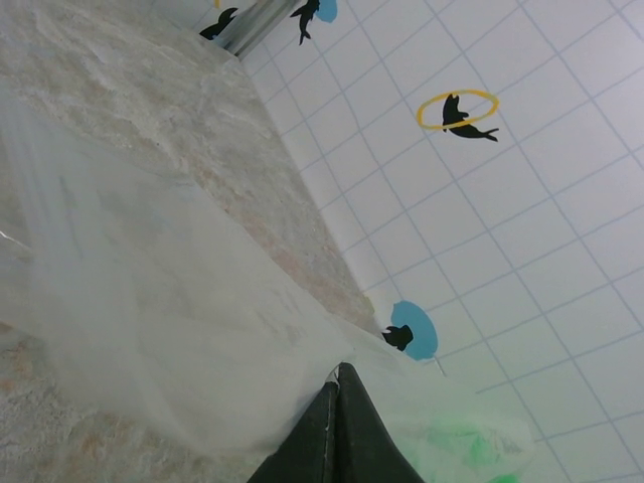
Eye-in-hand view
the surface at column 185, row 456 camera range: 240 mm.
distance between the surface at column 488, row 298 and the surface at column 272, row 203: 313 mm.
direct distance the surface at column 572, row 448–the surface at column 112, row 260: 557 mm.
3D dist the surface at column 473, row 218 to the surface at column 290, row 223: 249 mm.
the surface at column 290, row 223 range from camera: 504 mm.
